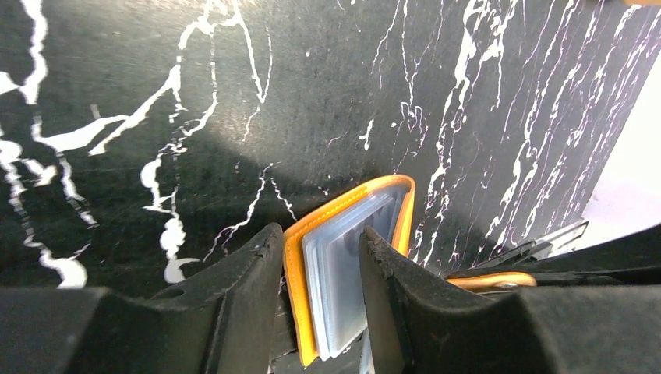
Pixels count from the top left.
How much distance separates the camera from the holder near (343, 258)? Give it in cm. 18.4
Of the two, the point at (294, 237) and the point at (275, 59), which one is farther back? point at (294, 237)
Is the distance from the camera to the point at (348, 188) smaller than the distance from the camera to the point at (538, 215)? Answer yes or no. Yes.
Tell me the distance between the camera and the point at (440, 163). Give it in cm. 22.6
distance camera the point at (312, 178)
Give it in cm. 15.9
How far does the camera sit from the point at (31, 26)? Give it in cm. 8.2
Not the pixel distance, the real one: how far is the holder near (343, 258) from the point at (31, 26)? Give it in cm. 15.2
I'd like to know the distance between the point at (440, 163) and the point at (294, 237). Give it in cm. 12.1
